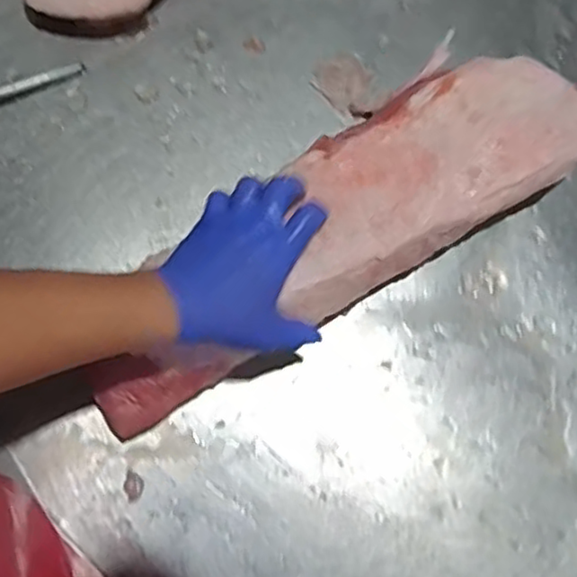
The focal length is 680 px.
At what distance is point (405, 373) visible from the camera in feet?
2.019

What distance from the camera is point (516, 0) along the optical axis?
0.709m

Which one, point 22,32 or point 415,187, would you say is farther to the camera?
point 22,32

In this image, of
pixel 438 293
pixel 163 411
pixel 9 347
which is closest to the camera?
pixel 9 347

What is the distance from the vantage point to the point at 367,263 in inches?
22.13

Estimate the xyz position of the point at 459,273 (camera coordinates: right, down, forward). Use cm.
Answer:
(15.8, -1.4, 64.0)

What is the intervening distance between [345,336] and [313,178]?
0.477 ft

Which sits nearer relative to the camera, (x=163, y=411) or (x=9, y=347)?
(x=9, y=347)

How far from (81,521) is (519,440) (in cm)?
38.2

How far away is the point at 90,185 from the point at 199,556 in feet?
1.137

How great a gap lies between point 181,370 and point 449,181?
0.273m

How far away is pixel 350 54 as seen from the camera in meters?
0.674

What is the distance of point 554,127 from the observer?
59.6cm

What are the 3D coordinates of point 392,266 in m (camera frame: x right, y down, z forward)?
(0.087, -0.019, 0.580)

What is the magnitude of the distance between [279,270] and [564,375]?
29.2cm

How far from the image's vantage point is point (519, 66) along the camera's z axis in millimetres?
622

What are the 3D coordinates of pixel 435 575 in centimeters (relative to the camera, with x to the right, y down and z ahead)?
(12.1, 23.9, 57.8)

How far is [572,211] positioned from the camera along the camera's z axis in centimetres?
65.6

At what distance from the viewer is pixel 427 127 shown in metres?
0.592

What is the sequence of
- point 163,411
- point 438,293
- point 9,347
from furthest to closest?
point 438,293
point 163,411
point 9,347

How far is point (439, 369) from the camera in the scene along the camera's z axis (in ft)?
2.027

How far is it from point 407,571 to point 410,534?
0.029m

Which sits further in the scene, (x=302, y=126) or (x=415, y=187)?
(x=302, y=126)
